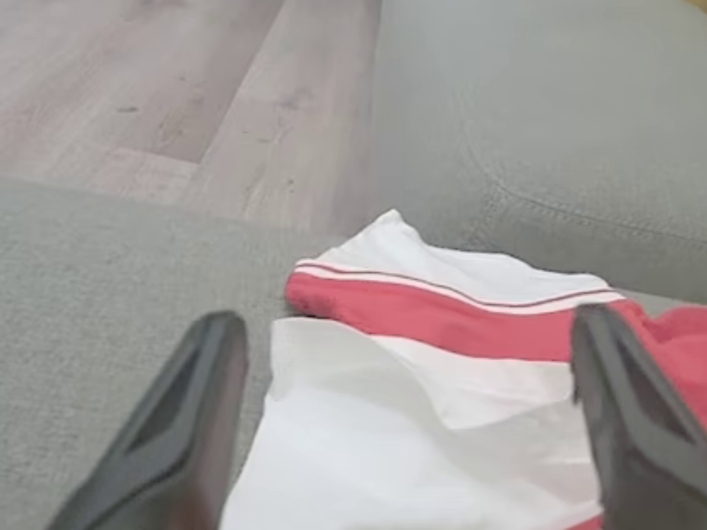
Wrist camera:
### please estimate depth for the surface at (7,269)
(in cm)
Judging by eye, the surface at (7,269) is 34.1 cm from the camera.

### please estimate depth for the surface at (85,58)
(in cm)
Judging by eye, the surface at (85,58) is 153.9 cm from the camera.

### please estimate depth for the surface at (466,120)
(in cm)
Judging by eye, the surface at (466,120) is 72.3 cm from the camera.

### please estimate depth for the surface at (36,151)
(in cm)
Judging by eye, the surface at (36,151) is 120.5 cm from the camera.

